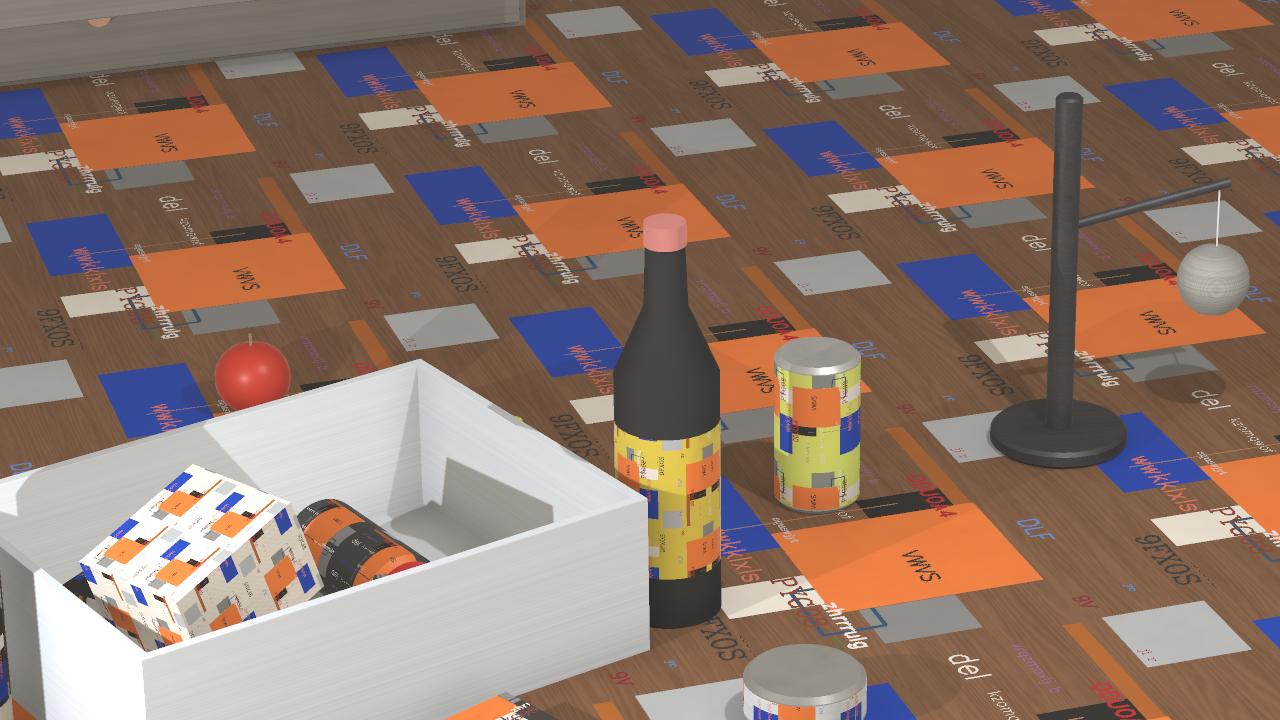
At what distance from the camera does the bottle near column 672, row 434 appear? In m, please.
Roughly 2.76 m.
Which one's nearer, the spot at pixel column 1200, row 369 or the can near column 804, row 685?
The can near column 804, row 685.
Need depth of the box near column 200, row 561 from the camera. In m, please.
The camera is 2.60 m from the box near column 200, row 561.
Work out how far the spot at pixel column 1056, row 143 is from the camera's viewpoint. In m, please.
Estimated at 2.99 m.
Between the spot at pixel column 118, row 48 and the spot at pixel column 494, row 412, which is further from where the shot was taken?
The spot at pixel column 118, row 48 is the farther one.
Let me know the depth of the ball near column 1213, row 279. In m, please.
About 3.04 m.
